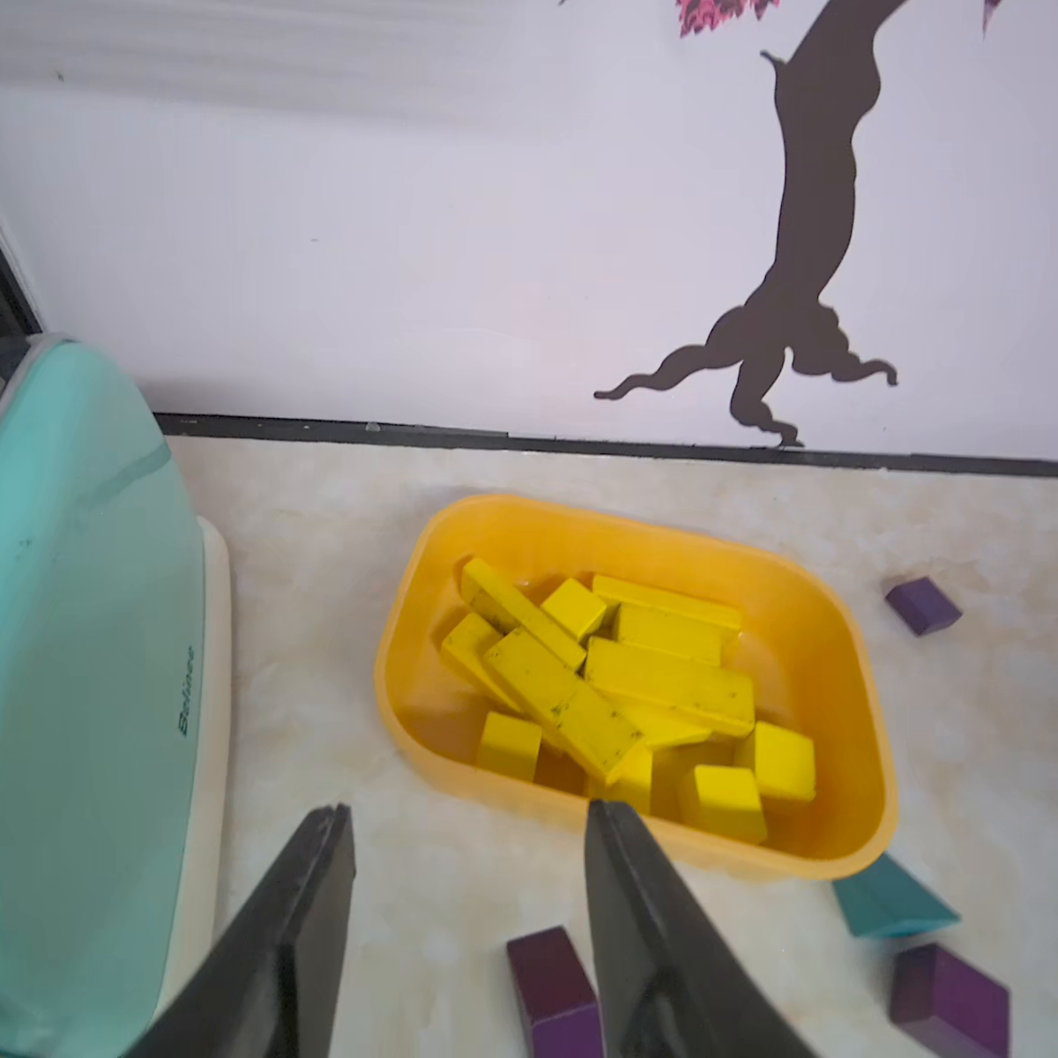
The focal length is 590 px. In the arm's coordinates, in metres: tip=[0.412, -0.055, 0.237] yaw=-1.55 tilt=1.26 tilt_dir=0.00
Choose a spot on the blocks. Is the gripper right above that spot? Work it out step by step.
Blocks: pixel (616, 682)
Spot straight below the gripper: (443, 1025)
Offset right in the image ≈ 0.094 m
Offset up in the image ≈ 0.135 m
Image right, in the arm's axes = (cos(yaw), sin(yaw)) = (cos(-1.55), sin(-1.55)) = (0.021, -1.000)
Image up, in the arm's axes = (-sin(yaw), cos(yaw)) = (1.000, 0.021)
Move = offset right · image right + offset up · image up = 0.094 · (0.021, -1.000) + 0.135 · (1.000, 0.021) = (0.137, -0.091) m
New position = tip + move = (0.412, -0.055) + (0.137, -0.091) = (0.549, -0.146) m
Distance to move = √(0.137² + (-0.091)²) = 0.164 m
Lined up (within 0.02 m)? 0.164 ≥ 0.02, so no
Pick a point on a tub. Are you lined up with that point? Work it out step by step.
Tub: pixel (866, 732)
Spot straight below the gripper: (443, 1025)
Offset right in the image ≈ 0.203 m
Offset up in the image ≈ 0.098 m
Image right, in the arm's axes = (cos(yaw), sin(yaw)) = (cos(-1.55), sin(-1.55)) = (0.021, -1.000)
Image up, in the arm's axes = (-sin(yaw), cos(yaw)) = (1.000, 0.021)
Move = offset right · image right + offset up · image up = 0.203 · (0.021, -1.000) + 0.098 · (1.000, 0.021) = (0.102, -0.201) m
New position = tip + move = (0.412, -0.055) + (0.102, -0.201) = (0.514, -0.256) m
Distance to move = √(0.102² + (-0.201)²) = 0.225 m
Lined up (within 0.02 m)? 0.225 ≥ 0.02, so no
